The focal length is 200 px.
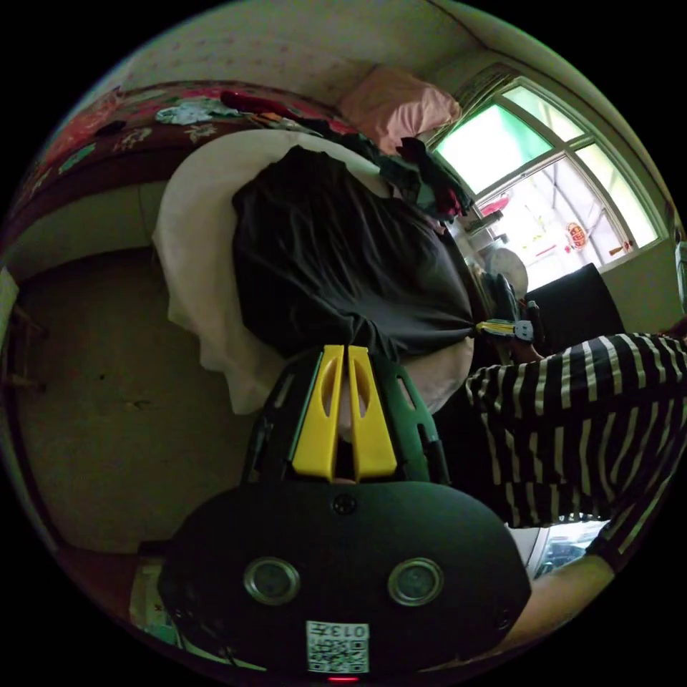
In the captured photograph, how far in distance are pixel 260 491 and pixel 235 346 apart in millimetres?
209

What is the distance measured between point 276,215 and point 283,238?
56 millimetres

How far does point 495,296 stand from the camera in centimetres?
72.9

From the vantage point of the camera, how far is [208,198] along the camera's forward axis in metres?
0.233

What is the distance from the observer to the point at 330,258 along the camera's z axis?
0.340 meters

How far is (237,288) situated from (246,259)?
0.139ft

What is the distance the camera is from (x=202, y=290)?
207mm

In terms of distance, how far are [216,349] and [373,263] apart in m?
0.343

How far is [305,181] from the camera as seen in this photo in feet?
1.164

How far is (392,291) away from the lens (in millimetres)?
425

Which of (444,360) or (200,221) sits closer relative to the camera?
(200,221)

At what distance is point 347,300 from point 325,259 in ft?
0.276

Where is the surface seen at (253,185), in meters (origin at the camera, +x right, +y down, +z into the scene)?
(-0.175, -0.306, 0.281)

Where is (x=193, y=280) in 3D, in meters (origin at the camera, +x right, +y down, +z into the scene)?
(-0.193, -0.085, 0.202)

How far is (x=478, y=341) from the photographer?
70.5 centimetres

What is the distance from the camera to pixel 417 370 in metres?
0.401

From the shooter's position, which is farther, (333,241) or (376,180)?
(376,180)

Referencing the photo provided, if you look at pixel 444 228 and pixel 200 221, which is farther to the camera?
pixel 444 228

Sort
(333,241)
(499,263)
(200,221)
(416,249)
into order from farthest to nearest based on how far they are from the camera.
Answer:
(499,263) → (416,249) → (333,241) → (200,221)

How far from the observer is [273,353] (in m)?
0.245

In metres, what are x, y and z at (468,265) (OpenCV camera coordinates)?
(0.536, -0.364, 0.750)

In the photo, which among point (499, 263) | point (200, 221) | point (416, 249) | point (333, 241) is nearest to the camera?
point (200, 221)

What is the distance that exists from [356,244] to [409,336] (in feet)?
0.734
